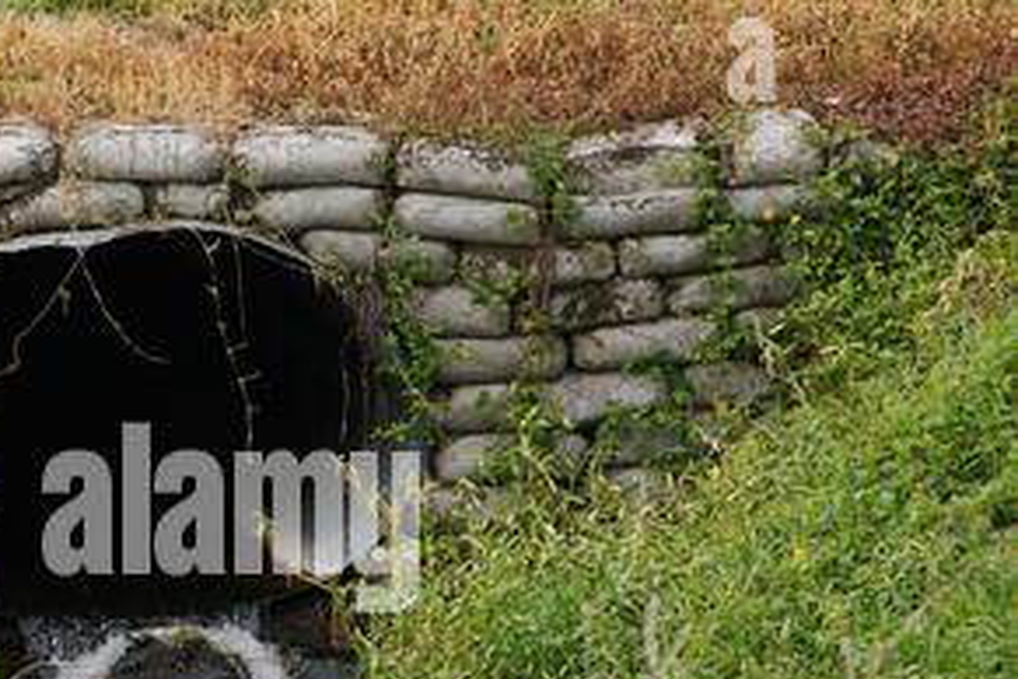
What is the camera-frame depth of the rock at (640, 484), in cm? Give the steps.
Edges: (610, 488), (673, 484)
True size across the line of sight ≈ 21.3 cm
Size in pixels = sqrt((673 - 610)^2 + (488 - 484)^2) = 63 px
Focal length ≈ 4730 px
Depth = focal length * true size / size in pixels = 4730 * 21.3 / 63 = 1599.2 cm
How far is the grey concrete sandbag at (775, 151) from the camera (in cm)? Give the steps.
Edges: (729, 149), (821, 149)
True size across the line of sight ≈ 31.3 cm
Size in pixels = 821 - 729 = 92 px
Depth = focal length * true size / size in pixels = 4730 * 31.3 / 92 = 1609.2 cm
